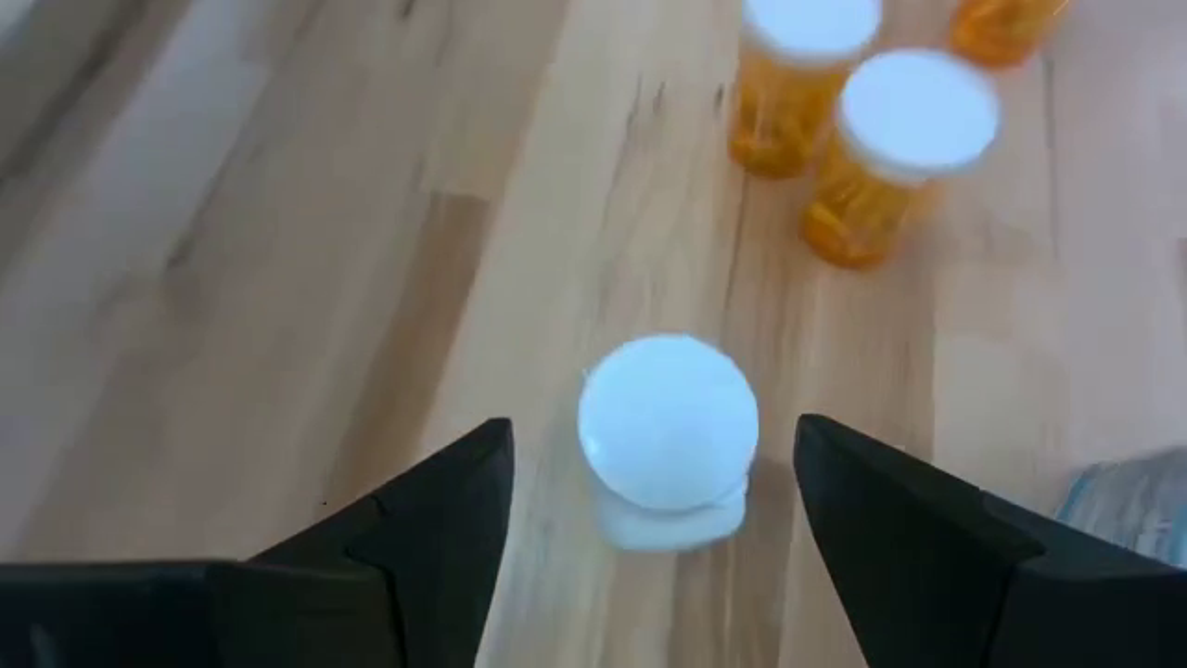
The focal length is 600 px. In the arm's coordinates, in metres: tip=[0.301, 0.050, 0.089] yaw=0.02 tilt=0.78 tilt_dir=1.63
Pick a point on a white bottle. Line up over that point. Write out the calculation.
White bottle: pixel (670, 425)
Going straight down, the gripper lands at: (652, 466)
Offset right in the image ≈ 0.004 m
Offset up in the image ≈ 0.008 m
Image right, in the arm's axes = (cos(yaw), sin(yaw)) = (cos(0.02), sin(0.02)) = (1.000, 0.020)
Image up, in the arm's axes = (-sin(yaw), cos(yaw)) = (-0.020, 1.000)
Move = offset right × image right + offset up × image up = 0.004 × (1.000, 0.020) + 0.008 × (-0.020, 1.000) = (0.004, 0.008) m
New position = tip + move = (0.301, 0.050) + (0.004, 0.008) = (0.305, 0.058) m
Distance to move = √(0.004² + 0.008²) = 0.009 m
Lined up to begin with (within 0.02 m)? 0.009 < 0.02, so yes
